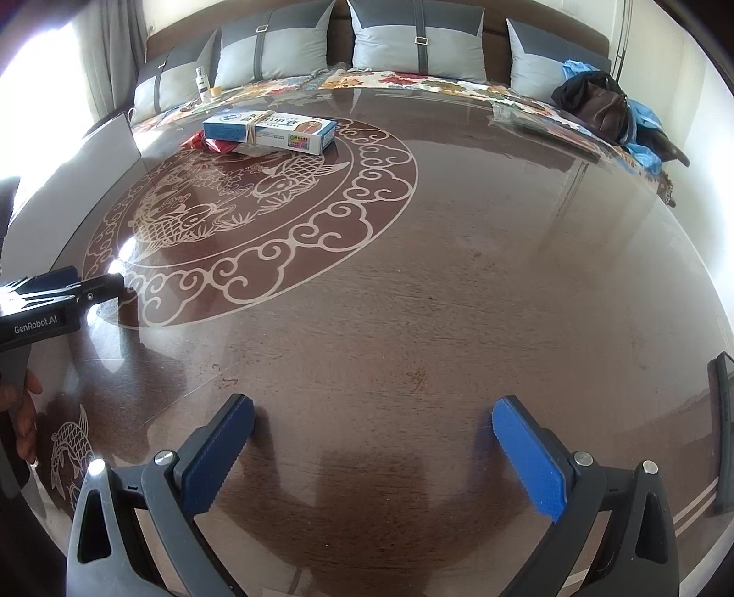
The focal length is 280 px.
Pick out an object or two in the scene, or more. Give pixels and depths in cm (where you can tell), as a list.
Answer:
- red packet (210,143): 23.1 cm
- glass-topped table (459,275)

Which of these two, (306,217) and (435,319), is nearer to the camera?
(435,319)

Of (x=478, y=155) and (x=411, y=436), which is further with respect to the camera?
(x=478, y=155)

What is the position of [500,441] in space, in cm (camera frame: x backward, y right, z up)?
(-9.8, 5.3, -5.1)

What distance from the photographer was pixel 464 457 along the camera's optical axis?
0.334 ft

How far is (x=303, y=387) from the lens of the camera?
11.9cm

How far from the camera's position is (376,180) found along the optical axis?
204 mm

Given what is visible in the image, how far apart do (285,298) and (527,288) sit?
13.8 centimetres

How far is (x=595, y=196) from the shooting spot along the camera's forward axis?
219mm

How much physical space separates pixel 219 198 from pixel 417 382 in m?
0.21

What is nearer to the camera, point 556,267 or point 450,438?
point 450,438

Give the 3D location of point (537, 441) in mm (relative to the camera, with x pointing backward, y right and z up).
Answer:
(-73, 54, -40)

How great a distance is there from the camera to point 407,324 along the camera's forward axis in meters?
0.14

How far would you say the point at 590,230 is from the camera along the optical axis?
18.4 cm

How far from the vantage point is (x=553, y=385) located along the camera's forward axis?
0.12 meters

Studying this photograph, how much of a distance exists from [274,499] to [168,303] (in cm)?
13.0

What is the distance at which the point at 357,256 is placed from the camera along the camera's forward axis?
0.523ft

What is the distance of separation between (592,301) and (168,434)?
0.26 metres
